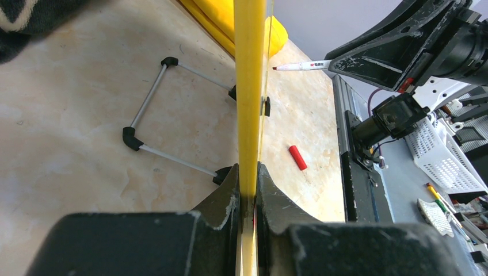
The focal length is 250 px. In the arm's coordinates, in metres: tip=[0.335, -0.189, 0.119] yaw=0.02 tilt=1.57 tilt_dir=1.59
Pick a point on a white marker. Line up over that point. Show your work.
White marker: at (320, 64)
Going straight down, the gripper lands at: (179, 228)
Gap right in the picture ≈ 0.086 m
Gap up in the picture ≈ 0.162 m
Picture right, in the arm's axes = (cos(yaw), sin(yaw)) = (cos(0.02), sin(0.02)) = (1.000, 0.020)
Picture up, in the arm's axes = (-sin(yaw), cos(yaw)) = (-0.020, 1.000)
Move = gap right × picture right + gap up × picture up = 0.086 × (1.000, 0.020) + 0.162 × (-0.020, 1.000) = (0.083, 0.164) m
Goal = tip + move = (0.335, -0.189) + (0.083, 0.164) = (0.418, -0.025) m
Distance to move = √(0.083² + 0.164²) = 0.184 m
Lined up already (within 0.02 m)? 0.184 ≥ 0.02, so no
